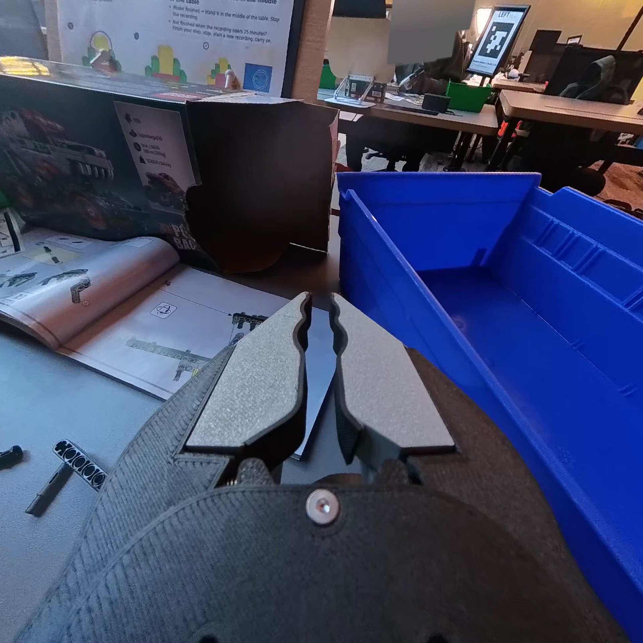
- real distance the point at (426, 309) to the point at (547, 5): 6.018 m.
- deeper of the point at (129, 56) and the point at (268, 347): The point at (129, 56).
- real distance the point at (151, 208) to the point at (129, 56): 0.219 m.
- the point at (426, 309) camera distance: 0.127 m.
